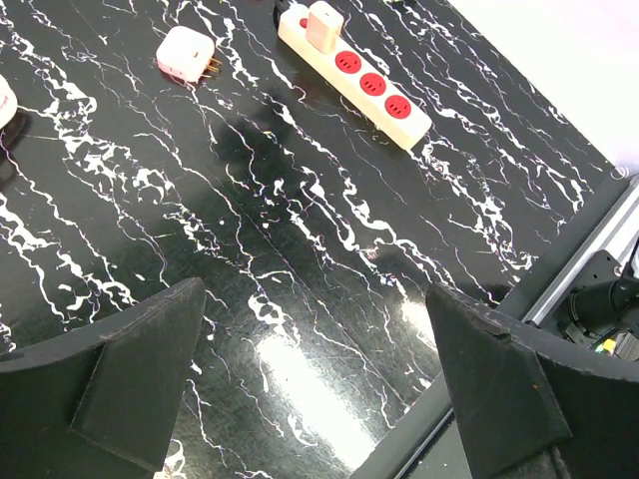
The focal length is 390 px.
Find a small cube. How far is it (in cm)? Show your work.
Pixel: (185, 52)
Opposite edges: (162, 43), (208, 64)
Size in the image = sqrt((208 - 162)^2 + (64 - 43)^2) = 51 px
Real size ≈ 5.8 cm
Distance from the camera = focal length * real size / size in the image = 390 * 5.8 / 51 = 44.4 cm
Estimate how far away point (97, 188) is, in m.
0.416
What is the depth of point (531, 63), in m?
0.636
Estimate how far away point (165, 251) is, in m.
0.411
